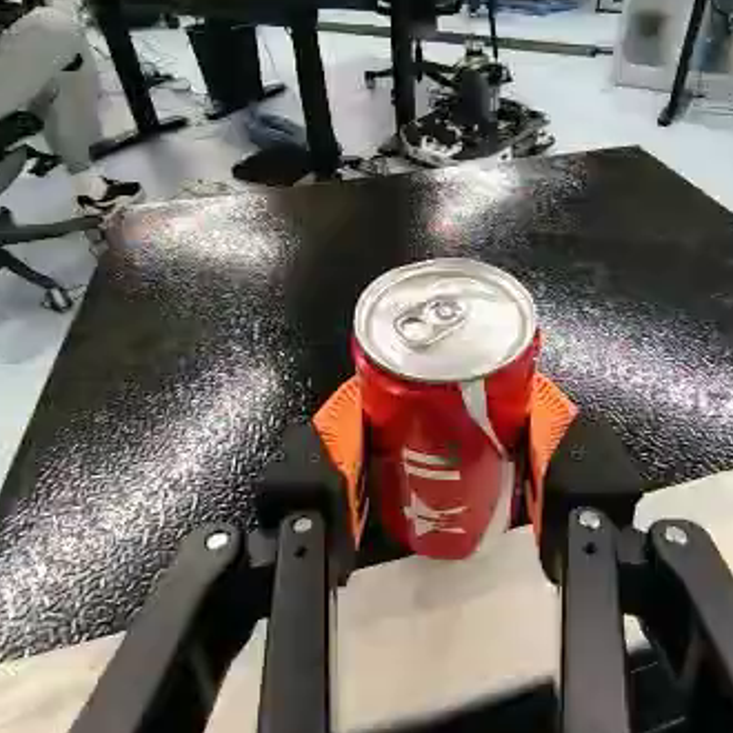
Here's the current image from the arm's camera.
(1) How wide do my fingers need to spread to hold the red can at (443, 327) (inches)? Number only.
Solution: 1.9
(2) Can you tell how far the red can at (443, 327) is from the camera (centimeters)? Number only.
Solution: 15.4
